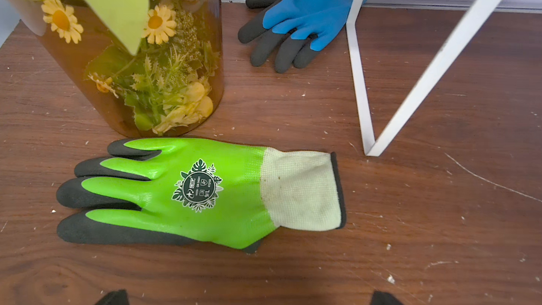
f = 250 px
Q1. Exceeds 2.6 inches in width: the green glove?
A1. Yes.

Q2. Figure out the length of the green glove. Roughly is fine.
A2. 9 inches.

Q3. How long would a straight line from the green glove located at 181,190 to the vase located at 154,93 be? Roughly is fine.
A3. 3 inches.

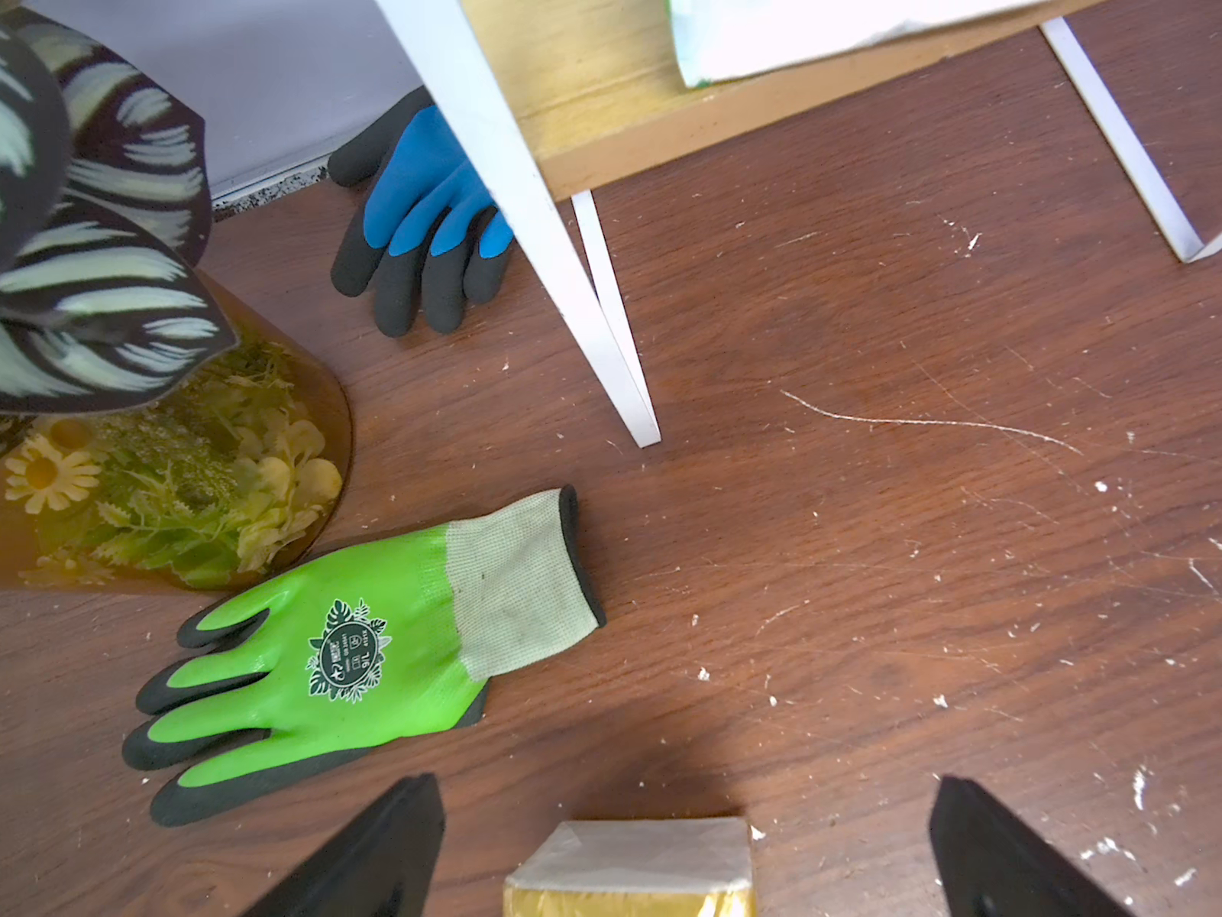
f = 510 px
Q4. How long would a straight line from the blue glove located at 426,218 to the green glove located at 355,654 be? Roughly is fine.
A4. 9 inches.

